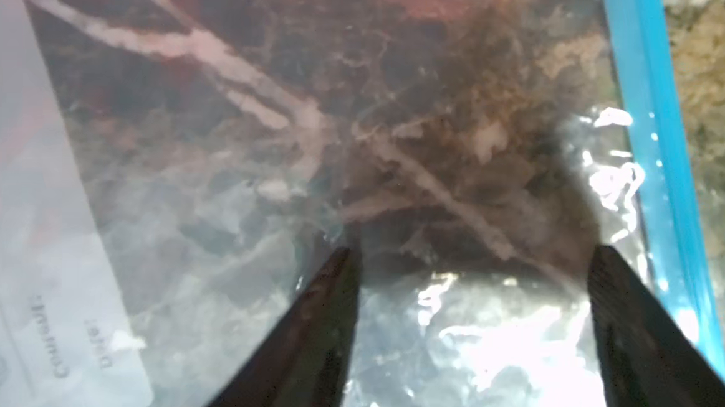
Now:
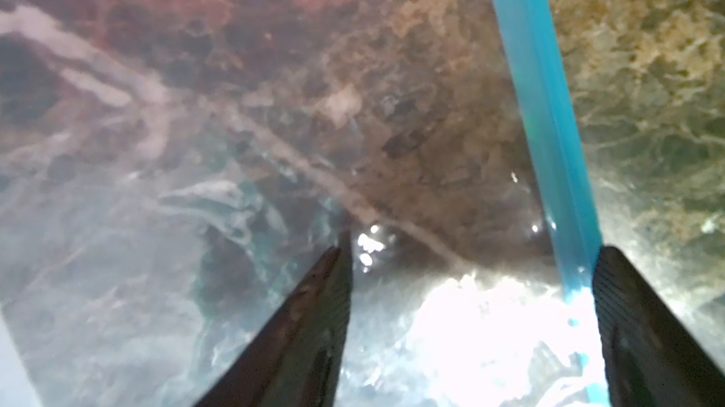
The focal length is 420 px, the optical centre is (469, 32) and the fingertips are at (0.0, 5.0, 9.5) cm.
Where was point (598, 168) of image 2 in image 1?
out of view
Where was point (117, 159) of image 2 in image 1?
[272, 178]
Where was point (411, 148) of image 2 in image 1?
[553, 188]
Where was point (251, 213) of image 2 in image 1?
[396, 239]
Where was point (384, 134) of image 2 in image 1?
[527, 172]
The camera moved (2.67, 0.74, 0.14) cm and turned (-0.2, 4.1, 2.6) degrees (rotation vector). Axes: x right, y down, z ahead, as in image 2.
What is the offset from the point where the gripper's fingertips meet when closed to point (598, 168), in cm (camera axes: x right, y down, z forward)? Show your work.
Match in image 1: out of view, so can't triangulate
Depth by eye ≈ 9.7 cm
Right of the camera = (x - centre x) · depth / focal length = (598 - 469) · 9.7 / 420 = 3.0 cm
Down from the camera = (y - centre y) · depth / focal length = (168 - 32) · 9.7 / 420 = 3.1 cm
Offset = (right, down, depth) - fingertips = (3.0, 3.1, 9.7) - (0.0, 5.0, 9.5) = (3.0, -1.9, 0.2) cm
Is that point where the fingertips would close? maybe
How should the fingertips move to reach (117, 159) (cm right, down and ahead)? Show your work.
Match in image 1: (272, 178)
Lens distortion: small
With the camera's turn undone = (272, 178) rotated by (0.2, -4.1, -2.6) degrees = (241, 191)
Shift in x = 241 - 117 = 124 px
Pixels from centre = 241 - 469 = -228 px
Depth = (focal length · move right - pixels from centre · move ahead) / shift = (420 · 2.67 - (-228) · 0.14) / 124 = (1121.4 - (-31.92)) / 124 = 1153.32 / 124 = 9.3 cm
Right of the camera ≈ -7.8 cm
Down from the camera ≈ 2.6 cm
Offset = (right, down, depth) - fingertips = (-7.8, 2.6, 9.3) - (0.0, 5.0, 9.5) = (-7.8, -2.4, -0.2) cm
Is that point where the fingertips would close? no
